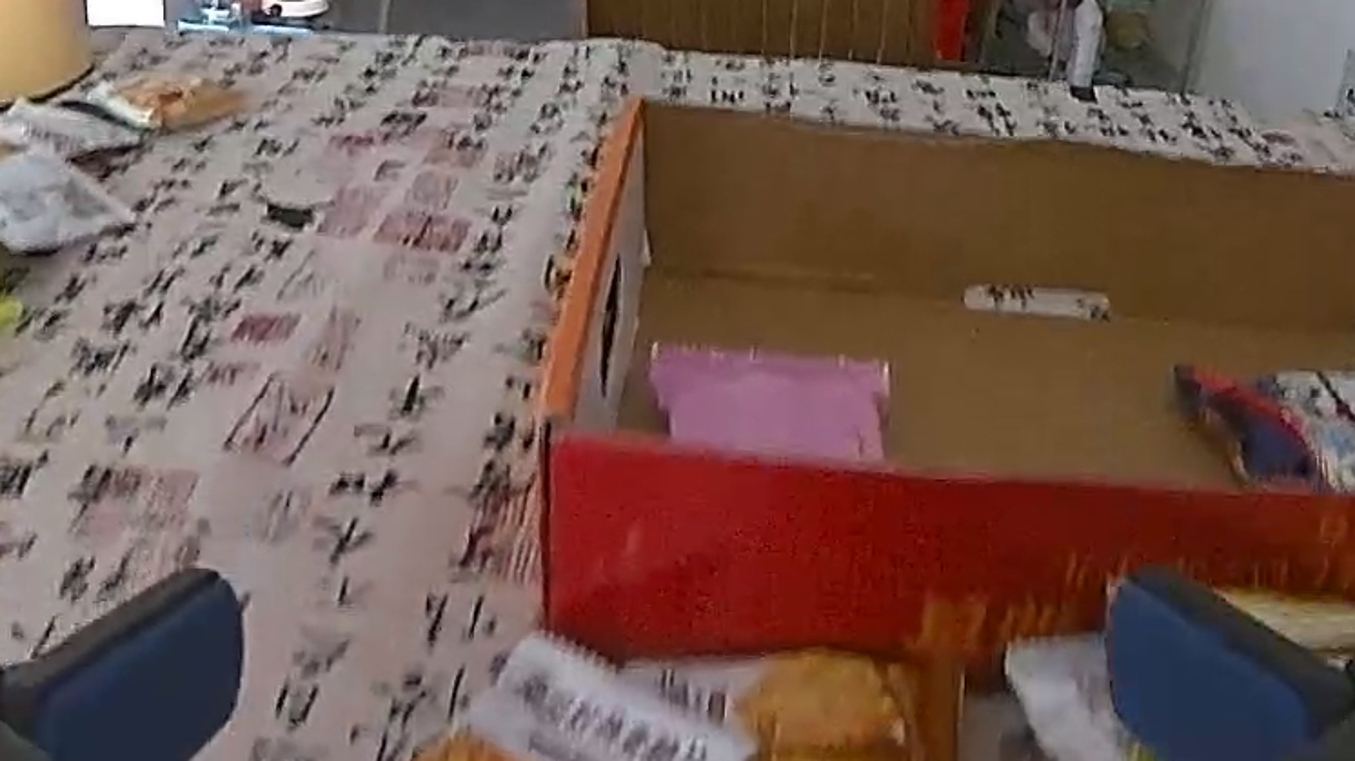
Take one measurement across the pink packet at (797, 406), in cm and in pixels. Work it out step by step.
True size ≈ 7.1 cm
Endpoints: (651, 395), (888, 413)
Size in the image = √((888 − 651)² + (413 − 395)²) = 238 px
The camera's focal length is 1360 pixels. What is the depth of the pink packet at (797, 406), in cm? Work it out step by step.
Distance from the camera = focal length × true size / size in the image = 1360 × 7.1 / 238 = 40.6 cm
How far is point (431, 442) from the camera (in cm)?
40.4
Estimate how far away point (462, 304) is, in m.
0.489
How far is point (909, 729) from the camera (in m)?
0.285
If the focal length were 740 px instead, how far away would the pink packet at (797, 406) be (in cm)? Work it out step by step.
Distance from the camera = focal length × true size / size in the image = 740 × 7.1 / 238 = 22.1 cm
